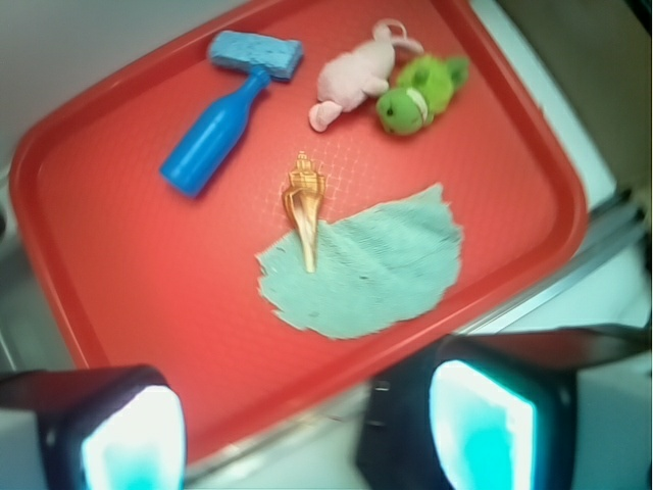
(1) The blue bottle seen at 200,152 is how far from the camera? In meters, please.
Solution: About 0.234 m.
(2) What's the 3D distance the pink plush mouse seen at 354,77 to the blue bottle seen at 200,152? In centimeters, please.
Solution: Estimated: 11.9 cm.
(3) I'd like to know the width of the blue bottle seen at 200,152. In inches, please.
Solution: It measures about 1.2 in.
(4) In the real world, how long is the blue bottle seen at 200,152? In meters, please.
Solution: Probably 0.109 m.
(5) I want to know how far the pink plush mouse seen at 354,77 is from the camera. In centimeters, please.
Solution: That's 22.9 cm.
